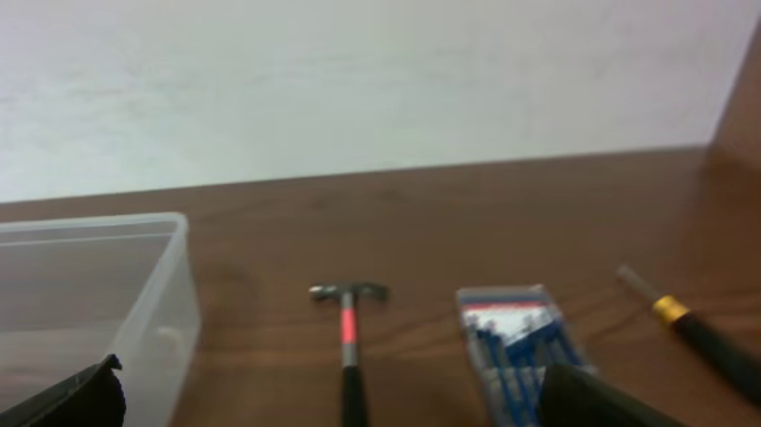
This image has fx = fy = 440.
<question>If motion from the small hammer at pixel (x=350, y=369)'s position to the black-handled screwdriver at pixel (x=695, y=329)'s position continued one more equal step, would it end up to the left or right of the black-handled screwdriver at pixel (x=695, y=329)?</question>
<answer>right</answer>
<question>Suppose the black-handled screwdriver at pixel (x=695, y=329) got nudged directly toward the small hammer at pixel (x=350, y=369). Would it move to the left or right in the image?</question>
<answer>left</answer>
